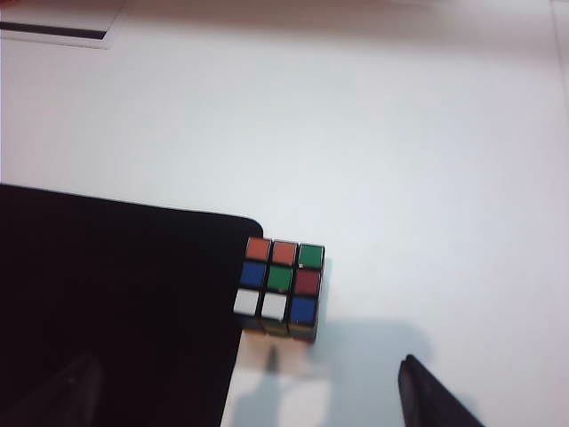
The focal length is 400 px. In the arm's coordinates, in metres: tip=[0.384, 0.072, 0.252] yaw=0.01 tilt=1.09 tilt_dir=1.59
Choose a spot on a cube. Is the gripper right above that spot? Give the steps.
Cube: at (280, 286)
Spot straight below the gripper: (286, 425)
Error right in the picture: about -0.003 m
Error up in the picture: about 0.079 m
Picture right, in the arm's axes = (cos(yaw), sin(yaw)) = (cos(0.01), sin(0.01)) = (1.000, 0.010)
Picture up, in the arm's axes = (-sin(yaw), cos(yaw)) = (-0.010, 1.000)
Move = error right * picture right + error up * picture up = -0.003 * (1.000, 0.010) + 0.079 * (-0.010, 1.000) = (-0.004, 0.079) m
Target = tip + move = (0.384, 0.072) + (-0.004, 0.079) = (0.380, 0.151) m
Length of the move = sqrt((-0.004)^2 + 0.079^2) = 0.079 m
Lined up (within 0.02 m)? 0.079 >= 0.02, so no
